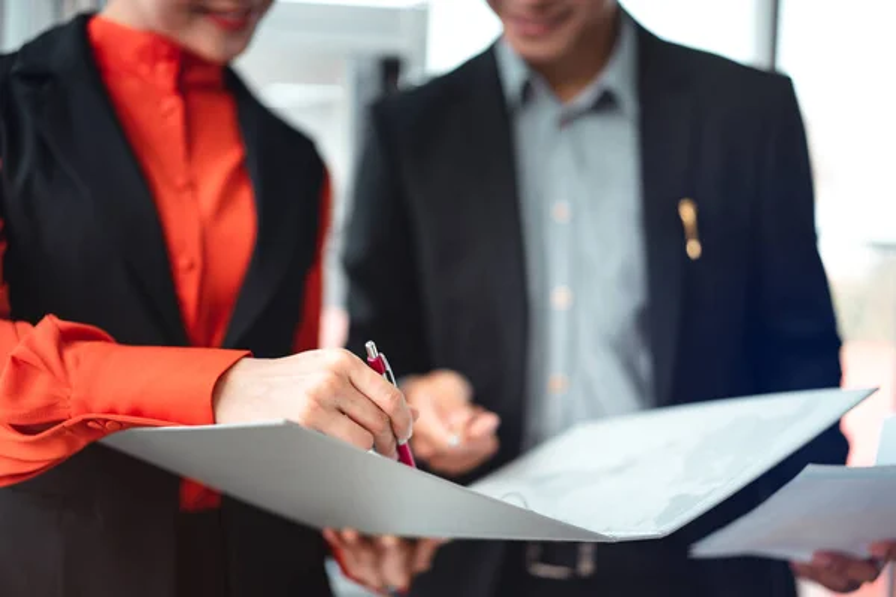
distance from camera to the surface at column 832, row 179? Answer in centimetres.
134.4
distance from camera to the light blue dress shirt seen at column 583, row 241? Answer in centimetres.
136.0
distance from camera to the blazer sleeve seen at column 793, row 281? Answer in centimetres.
129.0
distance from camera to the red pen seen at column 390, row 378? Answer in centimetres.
99.4
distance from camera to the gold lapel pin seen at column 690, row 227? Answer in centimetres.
130.5
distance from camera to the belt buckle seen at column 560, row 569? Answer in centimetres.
133.5
